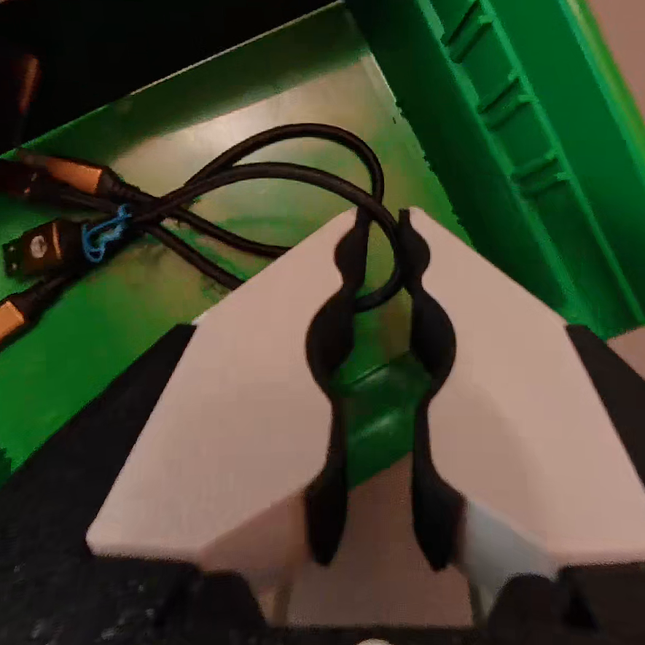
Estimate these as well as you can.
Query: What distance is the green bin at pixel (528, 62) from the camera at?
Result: Depth: 141 mm.
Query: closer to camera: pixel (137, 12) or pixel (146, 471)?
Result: Pixel (146, 471) is in front.
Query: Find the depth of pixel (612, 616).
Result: Its depth is about 58 mm.
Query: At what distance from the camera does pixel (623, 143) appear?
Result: The camera is 125 mm from pixel (623, 143).
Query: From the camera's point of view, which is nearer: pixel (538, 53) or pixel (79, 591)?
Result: I'd say pixel (79, 591).
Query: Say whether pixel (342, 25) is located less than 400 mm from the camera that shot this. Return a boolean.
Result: true
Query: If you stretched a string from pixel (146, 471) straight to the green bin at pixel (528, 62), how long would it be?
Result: Approximately 131 mm.
